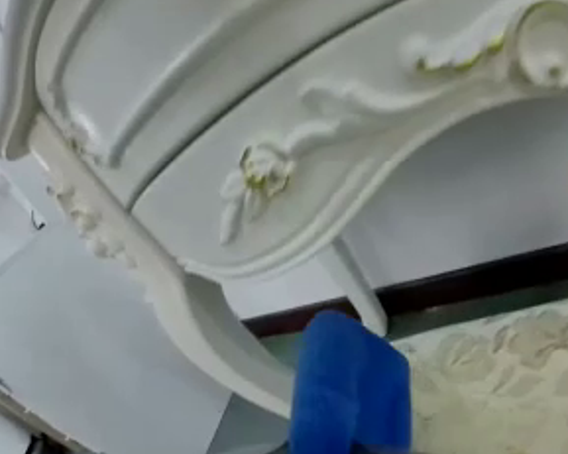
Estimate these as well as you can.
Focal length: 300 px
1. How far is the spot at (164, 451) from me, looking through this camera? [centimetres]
65.8 centimetres
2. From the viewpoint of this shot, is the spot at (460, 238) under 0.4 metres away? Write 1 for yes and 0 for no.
0
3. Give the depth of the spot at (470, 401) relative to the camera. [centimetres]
12.0 centimetres
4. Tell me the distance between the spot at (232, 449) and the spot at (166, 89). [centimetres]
89.0 centimetres
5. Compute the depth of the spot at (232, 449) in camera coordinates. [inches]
27.4 inches
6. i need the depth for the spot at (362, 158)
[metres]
0.143 metres
